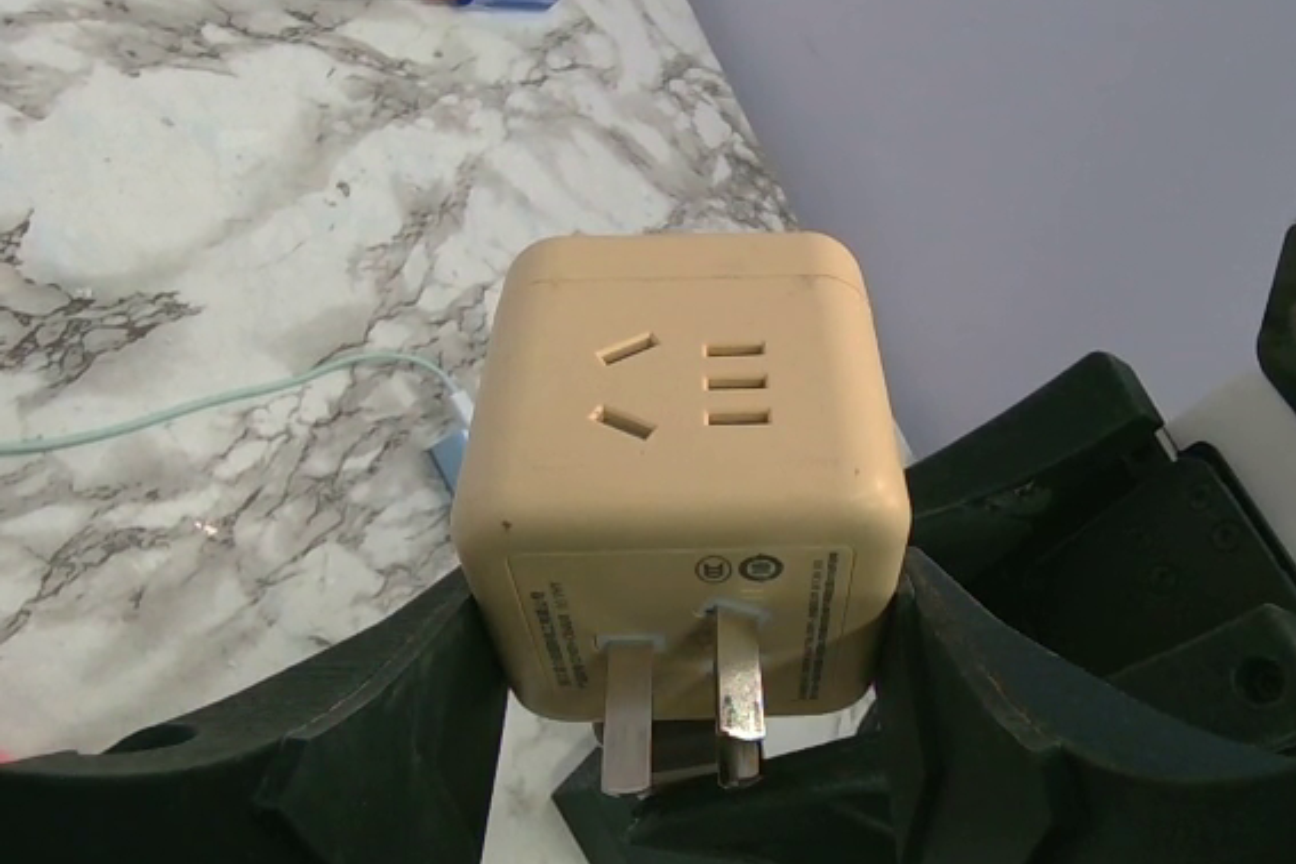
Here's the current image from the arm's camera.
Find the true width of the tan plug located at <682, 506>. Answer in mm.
55mm
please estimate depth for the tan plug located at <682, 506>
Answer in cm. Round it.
10cm
